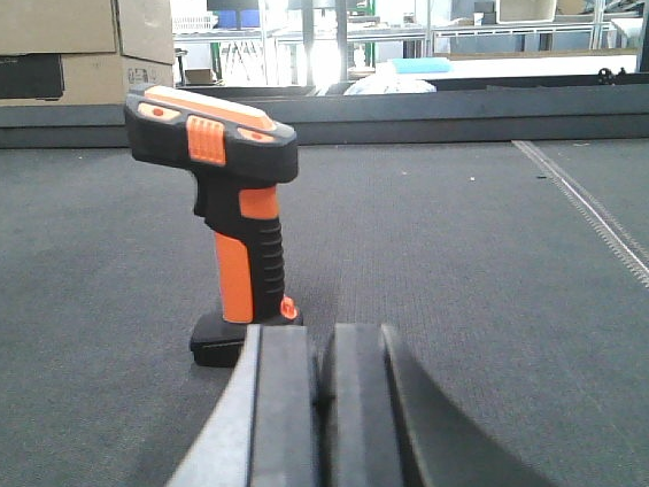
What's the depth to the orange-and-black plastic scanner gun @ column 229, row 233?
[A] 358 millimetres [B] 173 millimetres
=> [A]
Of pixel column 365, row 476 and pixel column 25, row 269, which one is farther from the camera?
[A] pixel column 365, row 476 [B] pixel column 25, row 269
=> [B]
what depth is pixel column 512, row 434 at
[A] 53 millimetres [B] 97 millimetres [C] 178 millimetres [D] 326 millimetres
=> [D]
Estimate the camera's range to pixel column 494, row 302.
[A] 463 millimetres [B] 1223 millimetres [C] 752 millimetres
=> [A]
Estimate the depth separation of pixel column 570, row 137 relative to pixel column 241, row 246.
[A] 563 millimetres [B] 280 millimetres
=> [A]
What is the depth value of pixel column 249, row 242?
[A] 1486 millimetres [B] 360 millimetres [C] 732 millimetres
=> [B]
